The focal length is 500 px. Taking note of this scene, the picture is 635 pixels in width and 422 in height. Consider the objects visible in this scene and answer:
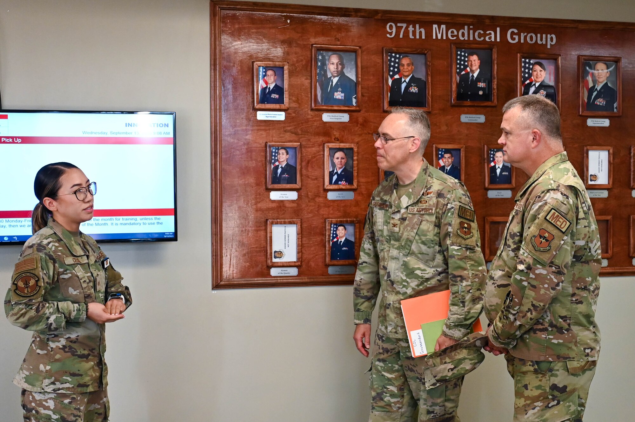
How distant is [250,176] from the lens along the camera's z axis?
111 inches

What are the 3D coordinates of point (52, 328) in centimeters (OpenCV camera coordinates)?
(-96, 42, 182)

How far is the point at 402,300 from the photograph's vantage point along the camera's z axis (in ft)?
7.24

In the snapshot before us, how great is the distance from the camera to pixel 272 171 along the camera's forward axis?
2.83 meters

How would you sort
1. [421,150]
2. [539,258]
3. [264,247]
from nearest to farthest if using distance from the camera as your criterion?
[539,258] → [421,150] → [264,247]

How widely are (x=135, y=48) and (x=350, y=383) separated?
87.9 inches

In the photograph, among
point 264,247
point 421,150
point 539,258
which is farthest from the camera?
point 264,247

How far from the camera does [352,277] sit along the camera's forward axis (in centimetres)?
293

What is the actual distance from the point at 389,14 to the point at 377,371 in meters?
1.97

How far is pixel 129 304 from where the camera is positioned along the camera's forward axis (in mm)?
2158

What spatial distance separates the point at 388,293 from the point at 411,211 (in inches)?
15.4

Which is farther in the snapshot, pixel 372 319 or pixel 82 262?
pixel 372 319

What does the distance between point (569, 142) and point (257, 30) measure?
199 centimetres

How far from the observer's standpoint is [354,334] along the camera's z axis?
2520 millimetres

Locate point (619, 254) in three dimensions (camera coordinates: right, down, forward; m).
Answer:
(1.89, 0.27, 3.15)

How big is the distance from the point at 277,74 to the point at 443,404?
189 centimetres

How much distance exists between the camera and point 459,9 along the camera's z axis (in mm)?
2994

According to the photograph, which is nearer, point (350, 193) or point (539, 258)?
point (539, 258)

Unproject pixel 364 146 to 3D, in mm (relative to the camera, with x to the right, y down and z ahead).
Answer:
(271, -370, 2908)

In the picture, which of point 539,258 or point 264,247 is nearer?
point 539,258

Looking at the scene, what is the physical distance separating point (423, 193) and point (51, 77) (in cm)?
201

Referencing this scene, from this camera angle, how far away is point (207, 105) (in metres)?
2.78

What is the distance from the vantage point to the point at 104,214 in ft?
8.63
